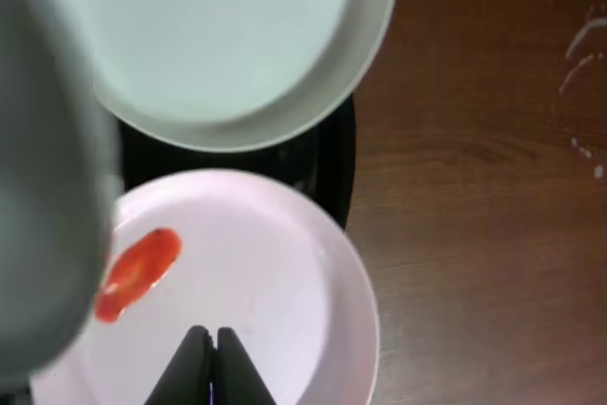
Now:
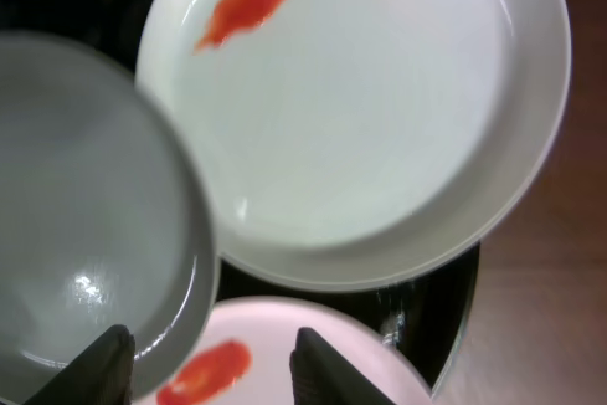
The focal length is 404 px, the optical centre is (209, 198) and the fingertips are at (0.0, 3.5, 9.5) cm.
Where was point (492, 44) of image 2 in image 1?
out of view
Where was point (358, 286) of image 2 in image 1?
[267, 145]
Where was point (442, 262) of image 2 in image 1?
[324, 116]
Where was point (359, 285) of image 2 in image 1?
[267, 144]
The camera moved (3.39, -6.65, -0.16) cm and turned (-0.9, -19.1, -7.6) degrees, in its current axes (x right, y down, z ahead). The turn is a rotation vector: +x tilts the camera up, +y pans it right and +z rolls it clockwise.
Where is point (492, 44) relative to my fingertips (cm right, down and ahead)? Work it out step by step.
Match in image 1: out of view, so can't triangulate
Estimated depth ~ 18.1 cm
Right of the camera ~ 12.8 cm
Down from the camera ~ -7.0 cm
Offset = (right, down, depth) - fingertips = (12.8, -7.0, 18.1) - (0.0, 3.5, 9.5) = (12.8, -10.5, 8.6) cm
If I closed now, would that point be between the fingertips? no
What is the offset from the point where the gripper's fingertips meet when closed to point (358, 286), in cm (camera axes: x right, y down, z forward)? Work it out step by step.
Match in image 1: (267, 145)
Lens distortion: small
Without the rotation = (267, 145) rotated by (0.9, 19.1, 7.6) degrees = (425, 151)
Shift in y = 151 - 286 = -135 px
Pixels from centre = 151 - 198 = -47 px
Depth = (focal length * move down - pixels from centre * move ahead) / shift = (404 * (-6.65) - (-47) * (-0.16)) / (-135) = (-2686.6 - 7.52) / (-135) = -2694.12 / (-135) = 20.0 cm
Right of the camera = (x - centre x) * depth / focal length = (358 - 209) * 20.0 / 404 = 7.4 cm
Down from the camera = (y - centre y) * depth / focal length = (286 - 198) * 20.0 / 404 = 4.4 cm
Offset = (right, down, depth) - fingertips = (7.4, 4.4, 20.0) - (0.0, 3.5, 9.5) = (7.4, 0.9, 10.5) cm
If I closed now, would that point be between the fingertips? no
